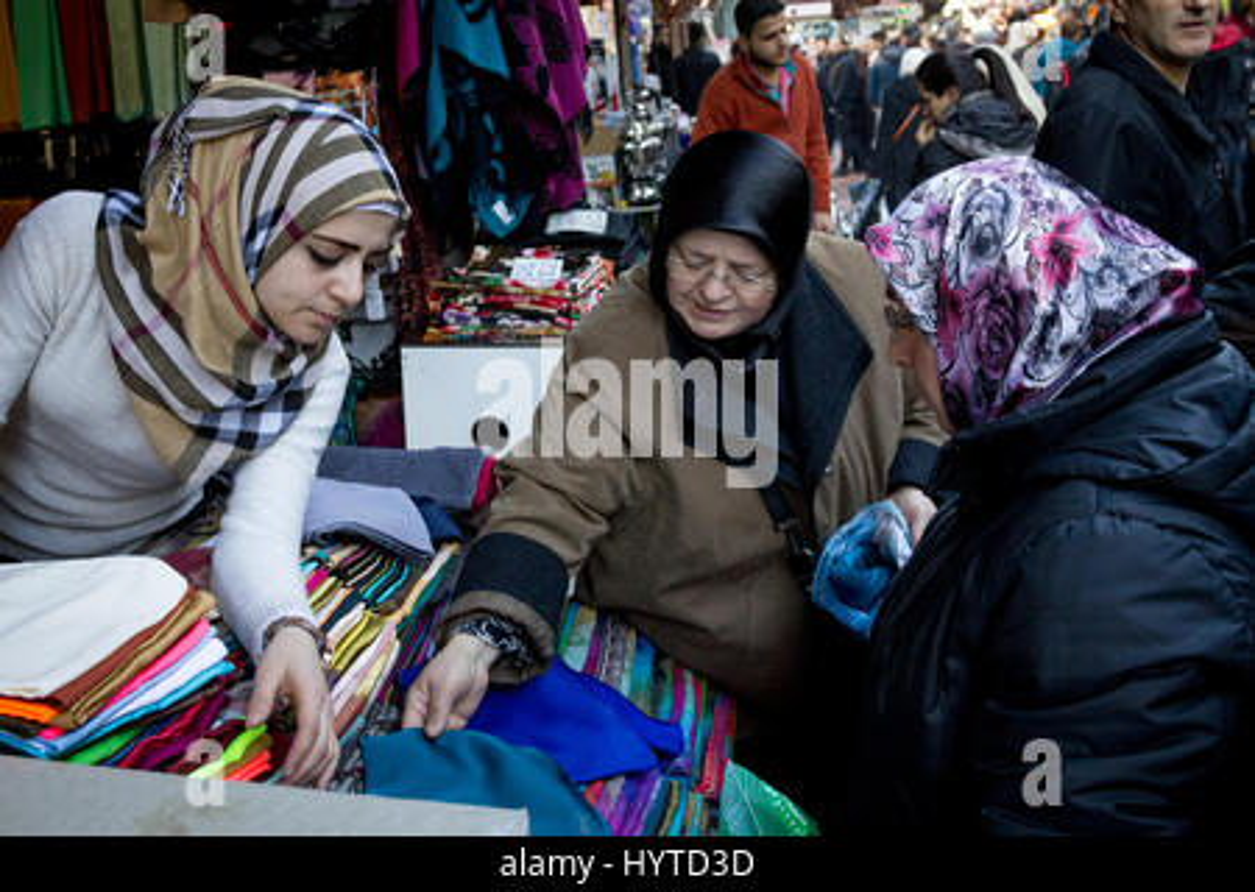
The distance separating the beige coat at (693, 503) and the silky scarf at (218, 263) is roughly 59 cm.
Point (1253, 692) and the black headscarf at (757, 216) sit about 84 cm from each other.
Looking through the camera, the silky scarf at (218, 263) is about 169 cm away.
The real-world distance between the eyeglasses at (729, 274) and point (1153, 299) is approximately 64 cm.
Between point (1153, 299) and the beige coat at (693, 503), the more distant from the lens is the beige coat at (693, 503).
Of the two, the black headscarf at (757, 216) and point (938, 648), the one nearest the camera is point (938, 648).
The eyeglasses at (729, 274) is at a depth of 188 cm.
